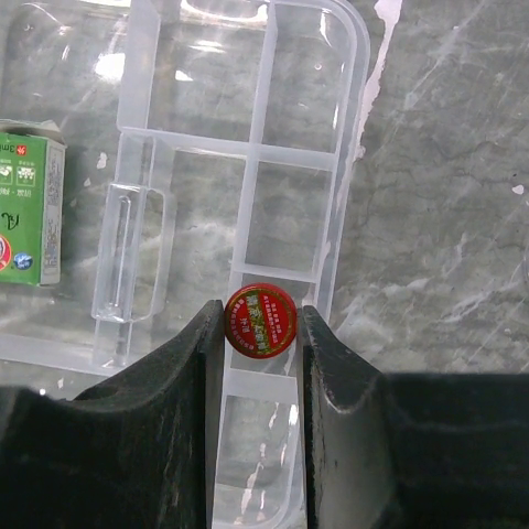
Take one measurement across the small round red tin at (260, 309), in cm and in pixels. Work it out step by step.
True span ≈ 2.5 cm
Edges: (260, 283), (260, 358)
Span in pixels = 358 - 283 = 75 px
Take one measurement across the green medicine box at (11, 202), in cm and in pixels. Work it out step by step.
True span ≈ 6.3 cm
Edges: (7, 281), (16, 121)
Span in pixels = √((16 - 7)² + (281 - 121)²) = 160 px
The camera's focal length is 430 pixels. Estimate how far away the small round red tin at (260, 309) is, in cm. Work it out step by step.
Distance = focal length × true span / span in pixels = 430 × 2.5 / 75 = 14.3 cm
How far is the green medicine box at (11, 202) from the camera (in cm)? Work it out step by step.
Distance = focal length × true span / span in pixels = 430 × 6.3 / 160 = 16.9 cm
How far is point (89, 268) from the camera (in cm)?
18.5
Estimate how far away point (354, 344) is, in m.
0.182
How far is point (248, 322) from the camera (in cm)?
14.5
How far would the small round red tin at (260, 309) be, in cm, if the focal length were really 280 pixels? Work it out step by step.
Distance = focal length × true span / span in pixels = 280 × 2.5 / 75 = 9.3 cm
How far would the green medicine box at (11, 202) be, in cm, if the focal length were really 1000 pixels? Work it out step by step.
Distance = focal length × true span / span in pixels = 1000 × 6.3 / 160 = 39.4 cm
